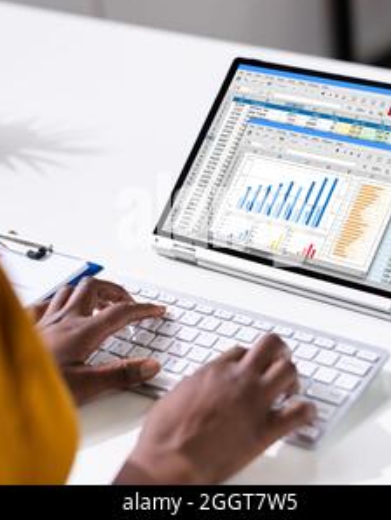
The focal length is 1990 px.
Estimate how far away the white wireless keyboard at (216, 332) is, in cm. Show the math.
Endpoints: (109, 337), (352, 406)
Actual size ~ 23.1 cm
Size in the image = sqrt((352 - 109)**2 + (406 - 337)**2) = 253 px
Distance from the camera = focal length * actual size / size in the image = 1990 * 23.1 / 253 = 181.7 cm
